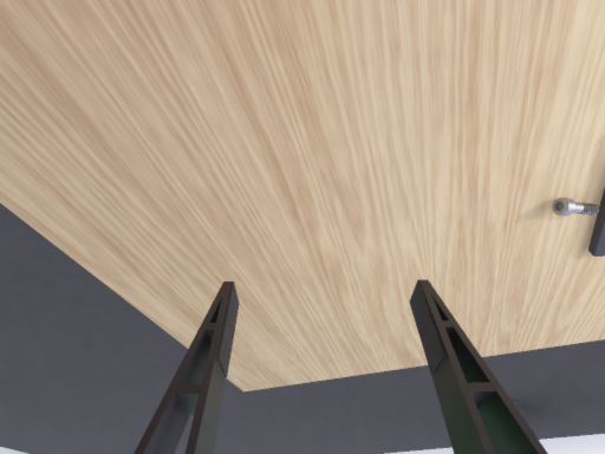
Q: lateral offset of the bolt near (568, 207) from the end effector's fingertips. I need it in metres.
0.209 metres right
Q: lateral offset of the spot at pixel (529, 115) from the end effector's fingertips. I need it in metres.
0.148 metres right
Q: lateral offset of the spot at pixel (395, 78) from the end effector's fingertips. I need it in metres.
0.049 metres right
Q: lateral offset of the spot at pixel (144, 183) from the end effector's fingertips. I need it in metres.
0.137 metres left
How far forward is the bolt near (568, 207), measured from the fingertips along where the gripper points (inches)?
4.5 inches
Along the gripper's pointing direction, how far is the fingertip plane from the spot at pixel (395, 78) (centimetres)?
12.4 centimetres
